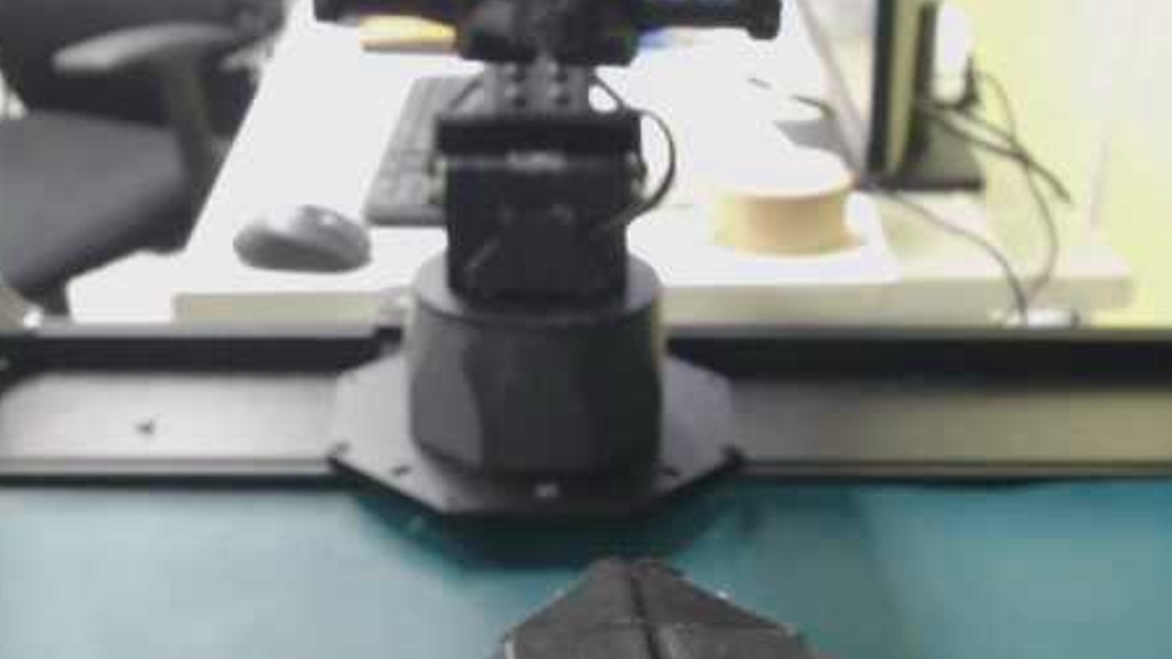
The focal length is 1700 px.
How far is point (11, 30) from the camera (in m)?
1.991
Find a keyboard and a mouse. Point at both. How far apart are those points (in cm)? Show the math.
Keyboard: pixel (401, 152), depth ~ 115.6 cm
Mouse: pixel (310, 236), depth ~ 98.5 cm
Difference in the image plane ~ 9.9 cm
Depth difference = 115.6 - 98.5 = 17.1 cm
Total distance = sqrt(difference in the image plane**2 + depth difference**2) = sqrt(9.9**2 + 17.1**2) = 19.8 cm
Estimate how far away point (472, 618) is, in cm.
60.0
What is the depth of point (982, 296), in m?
0.970
